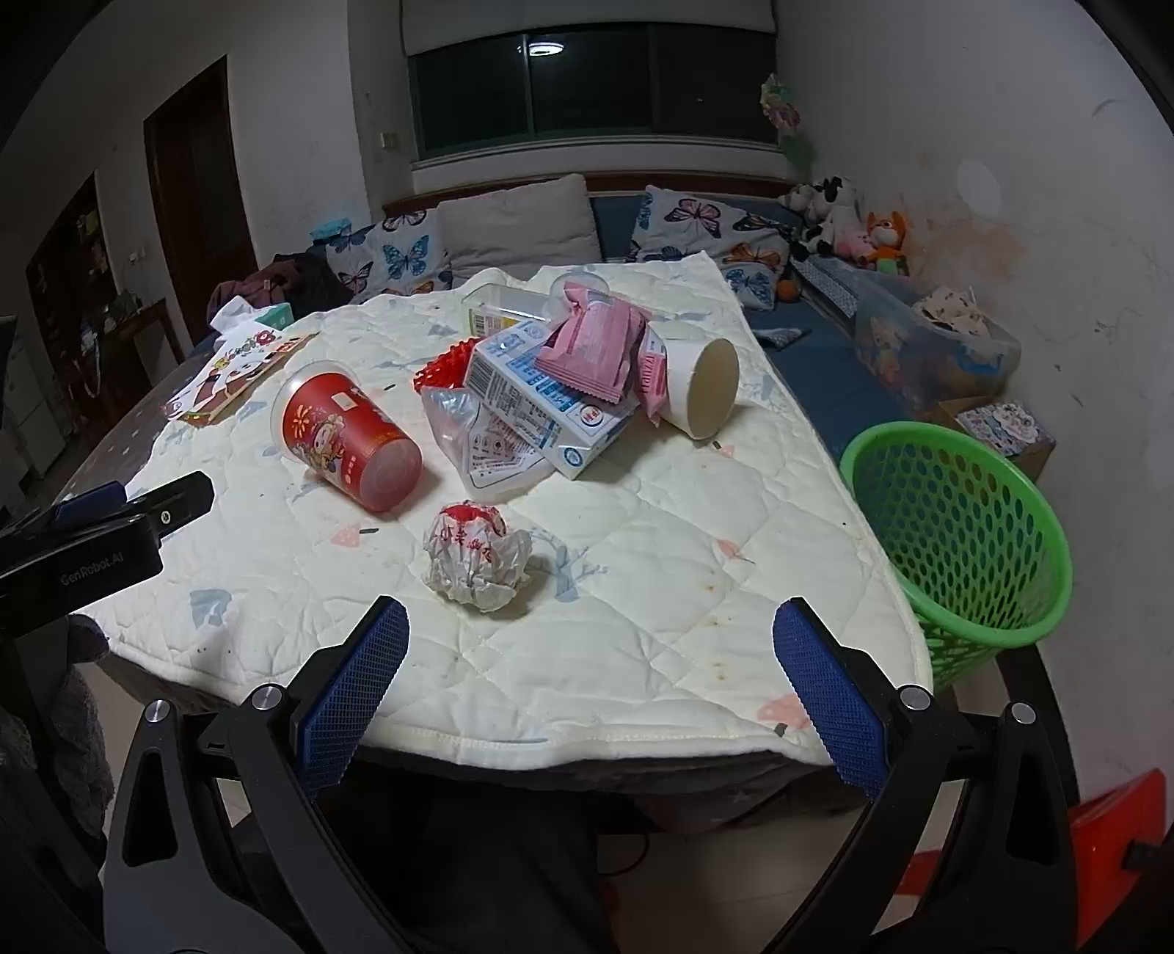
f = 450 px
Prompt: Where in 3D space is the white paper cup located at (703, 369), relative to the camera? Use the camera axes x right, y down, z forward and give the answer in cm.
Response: (7.8, -7.2, 30.2)

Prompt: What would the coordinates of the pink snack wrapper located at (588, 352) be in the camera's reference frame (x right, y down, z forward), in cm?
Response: (-0.2, -7.8, 28.6)

